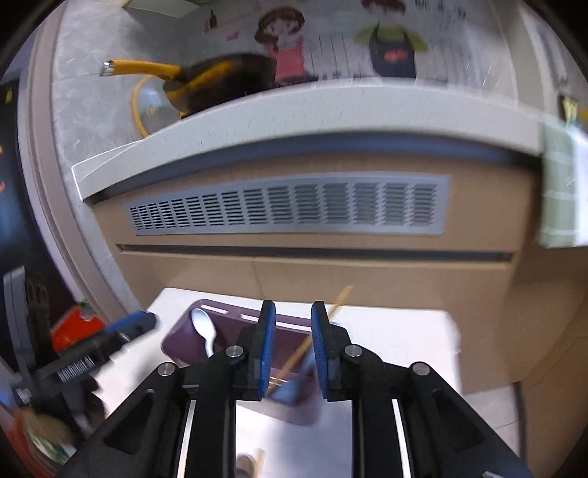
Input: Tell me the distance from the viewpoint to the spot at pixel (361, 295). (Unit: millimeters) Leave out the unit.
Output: 349
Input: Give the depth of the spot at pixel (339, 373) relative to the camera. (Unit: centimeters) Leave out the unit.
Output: 7.7
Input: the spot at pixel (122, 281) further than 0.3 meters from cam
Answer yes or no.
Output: yes
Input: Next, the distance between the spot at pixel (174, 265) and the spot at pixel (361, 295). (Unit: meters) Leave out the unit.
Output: 0.385
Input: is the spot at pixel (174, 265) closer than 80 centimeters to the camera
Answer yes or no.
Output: yes
